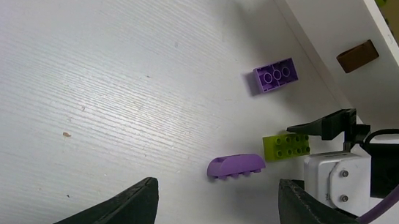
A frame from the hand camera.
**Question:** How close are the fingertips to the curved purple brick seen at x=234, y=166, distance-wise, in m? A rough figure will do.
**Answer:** 0.17 meters

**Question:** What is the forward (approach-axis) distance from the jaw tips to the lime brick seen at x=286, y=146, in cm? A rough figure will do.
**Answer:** 17 centimeters

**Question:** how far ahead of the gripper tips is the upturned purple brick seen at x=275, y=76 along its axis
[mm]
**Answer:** 236 millimeters

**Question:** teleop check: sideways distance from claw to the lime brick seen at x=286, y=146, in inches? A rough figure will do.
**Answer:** right 3 inches

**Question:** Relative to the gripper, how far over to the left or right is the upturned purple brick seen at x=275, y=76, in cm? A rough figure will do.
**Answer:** right 7 centimeters

